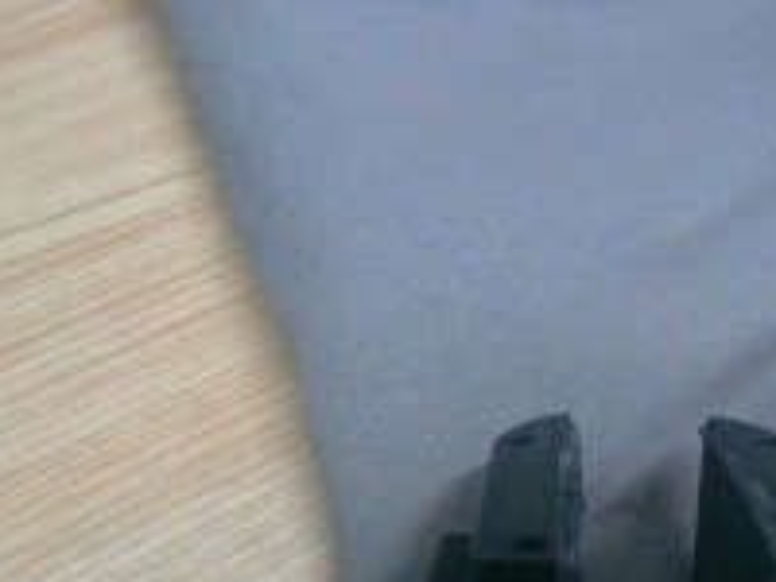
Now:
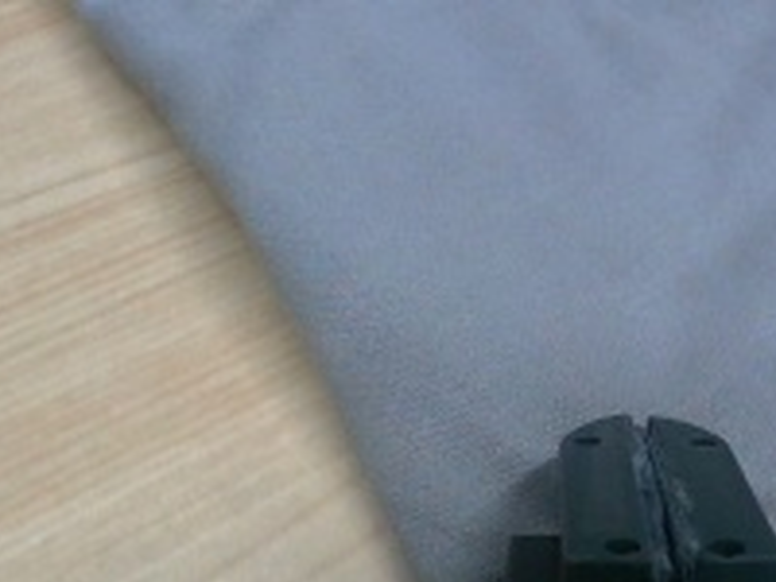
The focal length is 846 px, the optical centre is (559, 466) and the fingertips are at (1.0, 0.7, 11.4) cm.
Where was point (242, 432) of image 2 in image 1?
[279, 479]
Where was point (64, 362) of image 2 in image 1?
[93, 398]
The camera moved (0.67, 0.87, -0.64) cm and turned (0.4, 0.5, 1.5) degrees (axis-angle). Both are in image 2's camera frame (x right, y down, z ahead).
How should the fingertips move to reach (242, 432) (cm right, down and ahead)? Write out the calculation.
Same point in image 1: (279, 479)
Lens distortion: small
Corrected for the turn = (279, 479) rotated by (-0.4, -0.5, -1.5) degrees = (271, 492)
Shift in y = 492 - 432 = 60 px
Pixels from centre = 492 - 466 = 26 px
Depth = (focal length * move down - pixels from centre * move ahead) / shift = (846 * 0.87 - 26 * (-0.64)) / 60 = (736.02 - (-16.64)) / 60 = 752.66 / 60 = 12.5 cm
Right of the camera = (x - centre x) * depth / focal length = (242 - 559) * 12.5 / 846 = -4.7 cm
Down from the camera = (y - centre y) * depth / focal length = (432 - 466) * 12.5 / 846 = -0.5 cm
Offset = (right, down, depth) - fingertips = (-4.7, -0.5, 12.5) - (1.0, 0.7, 11.4) = (-5.7, -1.2, 1.1) cm
Between the fingers? no
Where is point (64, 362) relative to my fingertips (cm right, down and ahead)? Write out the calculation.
Same point in image 1: (93, 398)
Lens distortion: small
Corrected for the turn = (93, 398) rotated by (-0.4, -0.5, -1.5) degrees = (82, 416)
Shift in y = 416 - 362 = 54 px
Pixels from centre = 416 - 466 = -50 px
Depth = (focal length * move down - pixels from centre * move ahead) / shift = (846 * 0.87 - (-50) * (-0.64)) / 54 = (736.02 - 32) / 54 = 704.02 / 54 = 13.0 cm
Right of the camera = (x - centre x) * depth / focal length = (64 - 559) * 13.0 / 846 = -7.6 cm
Down from the camera = (y - centre y) * depth / focal length = (362 - 466) * 13.0 / 846 = -1.6 cm
Offset = (right, down, depth) - fingertips = (-7.6, -1.6, 13.0) - (1.0, 0.7, 11.4) = (-8.6, -2.3, 1.6) cm
Between the fingers? no
